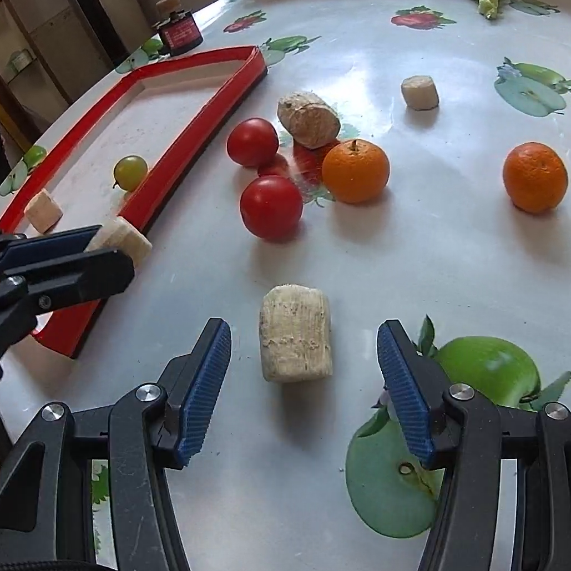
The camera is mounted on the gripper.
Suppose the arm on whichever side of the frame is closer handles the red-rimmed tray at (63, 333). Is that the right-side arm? no
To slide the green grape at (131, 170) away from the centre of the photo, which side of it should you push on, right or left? right
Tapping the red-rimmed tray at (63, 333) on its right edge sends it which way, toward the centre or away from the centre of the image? away from the centre
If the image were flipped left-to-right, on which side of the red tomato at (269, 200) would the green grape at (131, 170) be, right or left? right
